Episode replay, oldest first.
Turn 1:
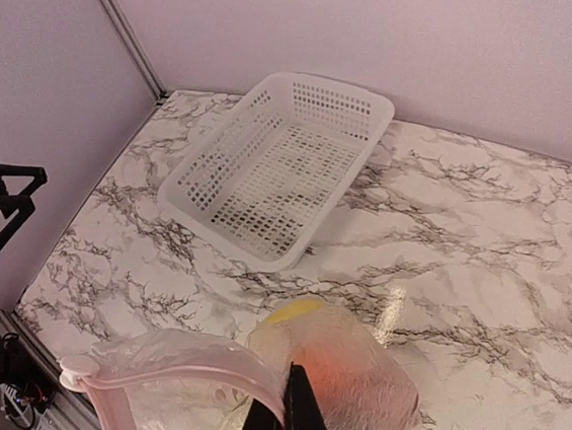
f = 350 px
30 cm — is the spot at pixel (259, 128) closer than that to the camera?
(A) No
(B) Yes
A
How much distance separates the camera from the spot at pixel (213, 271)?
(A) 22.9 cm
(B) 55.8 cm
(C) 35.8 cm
B
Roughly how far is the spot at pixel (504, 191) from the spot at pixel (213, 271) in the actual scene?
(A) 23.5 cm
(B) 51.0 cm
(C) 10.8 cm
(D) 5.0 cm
B
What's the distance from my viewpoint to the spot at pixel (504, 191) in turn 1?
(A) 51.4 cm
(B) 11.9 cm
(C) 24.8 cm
A
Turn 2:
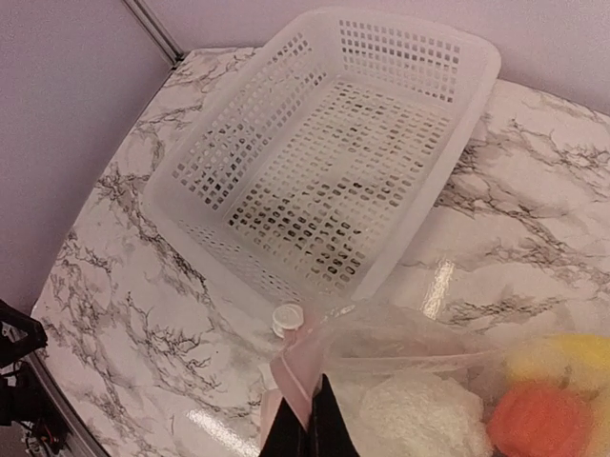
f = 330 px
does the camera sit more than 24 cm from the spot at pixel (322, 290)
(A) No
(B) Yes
B
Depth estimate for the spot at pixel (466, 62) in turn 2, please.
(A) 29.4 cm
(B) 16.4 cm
A
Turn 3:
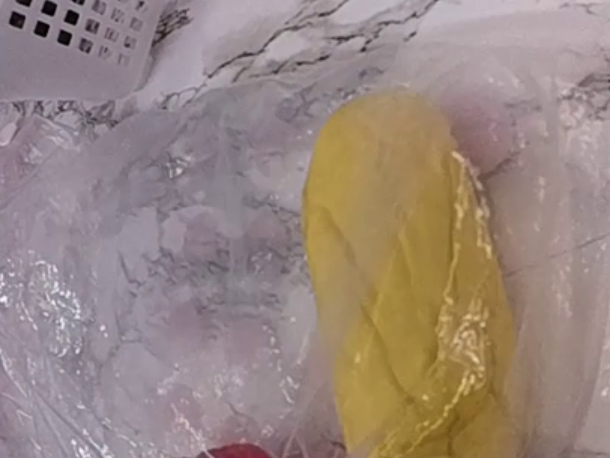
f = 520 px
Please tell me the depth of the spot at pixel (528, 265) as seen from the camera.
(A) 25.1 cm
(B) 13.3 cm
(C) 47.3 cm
B
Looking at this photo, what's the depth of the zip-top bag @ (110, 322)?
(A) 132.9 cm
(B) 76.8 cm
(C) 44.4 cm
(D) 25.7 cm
D
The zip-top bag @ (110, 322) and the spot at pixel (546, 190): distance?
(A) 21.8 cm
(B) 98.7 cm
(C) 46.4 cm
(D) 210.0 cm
A
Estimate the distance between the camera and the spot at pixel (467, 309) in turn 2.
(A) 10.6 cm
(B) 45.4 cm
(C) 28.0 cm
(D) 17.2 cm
C
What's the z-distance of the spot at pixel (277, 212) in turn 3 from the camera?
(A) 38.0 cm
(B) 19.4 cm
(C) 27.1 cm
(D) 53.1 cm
B
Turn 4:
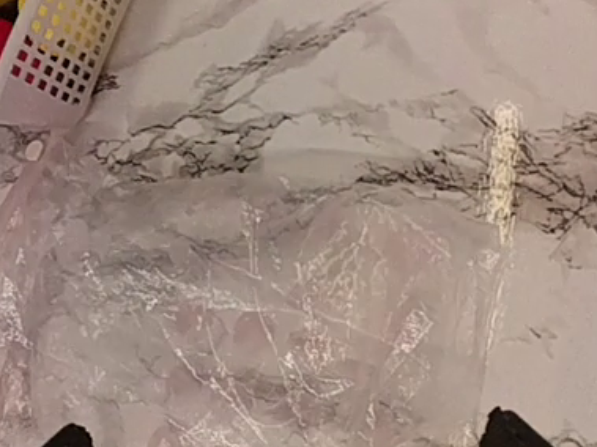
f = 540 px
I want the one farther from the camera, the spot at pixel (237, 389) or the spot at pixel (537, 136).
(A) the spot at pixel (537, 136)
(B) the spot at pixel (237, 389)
B
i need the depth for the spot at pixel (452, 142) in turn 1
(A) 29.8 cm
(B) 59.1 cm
B
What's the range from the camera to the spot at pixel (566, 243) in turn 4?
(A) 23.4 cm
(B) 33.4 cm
A
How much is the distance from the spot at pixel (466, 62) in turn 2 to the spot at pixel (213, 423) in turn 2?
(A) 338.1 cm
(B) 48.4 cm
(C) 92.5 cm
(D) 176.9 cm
B
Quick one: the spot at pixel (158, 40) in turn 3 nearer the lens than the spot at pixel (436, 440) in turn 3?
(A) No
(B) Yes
A
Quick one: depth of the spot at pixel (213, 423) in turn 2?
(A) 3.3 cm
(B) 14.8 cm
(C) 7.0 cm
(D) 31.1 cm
D
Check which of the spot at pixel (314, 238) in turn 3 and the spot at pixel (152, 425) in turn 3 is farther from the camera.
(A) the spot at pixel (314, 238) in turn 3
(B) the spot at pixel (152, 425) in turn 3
B
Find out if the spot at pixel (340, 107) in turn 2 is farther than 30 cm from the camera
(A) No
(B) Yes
B
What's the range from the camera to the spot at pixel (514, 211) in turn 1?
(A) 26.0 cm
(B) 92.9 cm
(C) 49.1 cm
C
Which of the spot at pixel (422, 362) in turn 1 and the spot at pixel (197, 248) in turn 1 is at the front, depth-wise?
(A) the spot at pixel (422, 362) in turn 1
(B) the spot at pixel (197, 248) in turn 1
A
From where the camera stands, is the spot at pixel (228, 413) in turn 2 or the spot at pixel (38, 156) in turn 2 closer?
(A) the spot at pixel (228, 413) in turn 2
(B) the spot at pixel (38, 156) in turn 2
A
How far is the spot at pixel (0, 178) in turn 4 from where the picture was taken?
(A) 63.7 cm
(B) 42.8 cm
B
